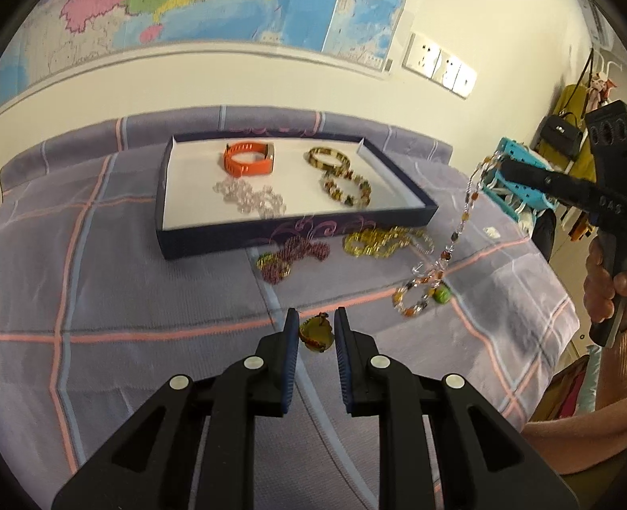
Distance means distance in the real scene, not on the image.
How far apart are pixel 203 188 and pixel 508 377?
1.182 feet

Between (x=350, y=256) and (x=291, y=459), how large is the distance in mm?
170

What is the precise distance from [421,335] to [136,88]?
480 millimetres

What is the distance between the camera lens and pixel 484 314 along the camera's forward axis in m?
0.208

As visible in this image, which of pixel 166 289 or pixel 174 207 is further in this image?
pixel 174 207

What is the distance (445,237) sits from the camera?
11.20 inches

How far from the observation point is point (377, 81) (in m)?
0.384

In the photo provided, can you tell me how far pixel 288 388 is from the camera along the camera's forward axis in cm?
7.4

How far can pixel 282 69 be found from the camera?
315 mm

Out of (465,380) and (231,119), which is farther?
(231,119)

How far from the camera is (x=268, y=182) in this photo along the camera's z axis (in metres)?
0.266

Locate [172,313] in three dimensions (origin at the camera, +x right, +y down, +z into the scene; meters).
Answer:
(-0.094, 0.040, 0.143)

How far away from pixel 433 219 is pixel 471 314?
0.493 ft

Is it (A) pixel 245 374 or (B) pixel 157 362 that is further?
(B) pixel 157 362

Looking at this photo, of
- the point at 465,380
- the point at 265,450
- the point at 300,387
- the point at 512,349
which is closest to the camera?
the point at 465,380

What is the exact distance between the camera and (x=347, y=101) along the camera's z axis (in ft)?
1.317

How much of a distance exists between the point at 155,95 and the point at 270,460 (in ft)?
1.467

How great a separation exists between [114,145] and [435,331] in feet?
1.565

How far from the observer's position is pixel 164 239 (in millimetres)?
155

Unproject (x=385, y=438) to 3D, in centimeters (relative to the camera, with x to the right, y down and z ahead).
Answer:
(1.9, 4.9, 5.0)

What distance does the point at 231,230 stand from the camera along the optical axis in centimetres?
17.6

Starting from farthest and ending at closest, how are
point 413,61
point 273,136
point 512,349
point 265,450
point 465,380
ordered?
point 413,61 > point 273,136 > point 512,349 > point 265,450 > point 465,380

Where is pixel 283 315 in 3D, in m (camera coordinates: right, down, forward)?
(-0.021, 0.042, 0.166)
